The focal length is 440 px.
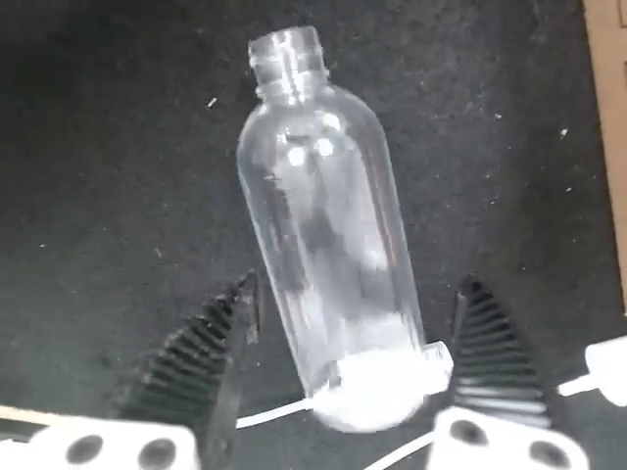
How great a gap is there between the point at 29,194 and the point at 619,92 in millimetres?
182

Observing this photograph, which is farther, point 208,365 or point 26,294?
point 26,294

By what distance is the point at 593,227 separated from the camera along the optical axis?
0.505ft

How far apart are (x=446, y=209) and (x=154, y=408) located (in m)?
0.108

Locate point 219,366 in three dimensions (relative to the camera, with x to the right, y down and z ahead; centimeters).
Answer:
(-1.9, 3.0, 9.7)

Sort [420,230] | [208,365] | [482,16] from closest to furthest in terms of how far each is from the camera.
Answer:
1. [208,365]
2. [482,16]
3. [420,230]

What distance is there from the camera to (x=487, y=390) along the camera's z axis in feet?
0.281

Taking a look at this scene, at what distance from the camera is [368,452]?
194mm

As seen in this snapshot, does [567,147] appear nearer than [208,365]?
No

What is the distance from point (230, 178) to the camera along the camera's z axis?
144mm

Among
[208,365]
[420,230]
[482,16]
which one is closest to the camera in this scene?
[208,365]

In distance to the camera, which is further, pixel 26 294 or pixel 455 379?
pixel 26 294

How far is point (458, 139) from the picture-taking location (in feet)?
0.463

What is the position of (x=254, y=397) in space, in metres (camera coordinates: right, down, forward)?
(-0.022, 0.068, 0.180)

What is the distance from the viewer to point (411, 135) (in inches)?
5.52

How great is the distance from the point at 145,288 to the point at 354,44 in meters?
0.108

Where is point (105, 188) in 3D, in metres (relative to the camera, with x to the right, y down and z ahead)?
(-0.065, -0.013, 0.145)

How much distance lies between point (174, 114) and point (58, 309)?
8.6cm

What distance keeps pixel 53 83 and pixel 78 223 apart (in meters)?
0.045

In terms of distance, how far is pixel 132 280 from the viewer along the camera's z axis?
0.518ft

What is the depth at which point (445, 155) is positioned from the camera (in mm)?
143

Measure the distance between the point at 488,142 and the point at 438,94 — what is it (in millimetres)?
23

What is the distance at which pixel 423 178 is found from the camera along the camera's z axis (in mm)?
146
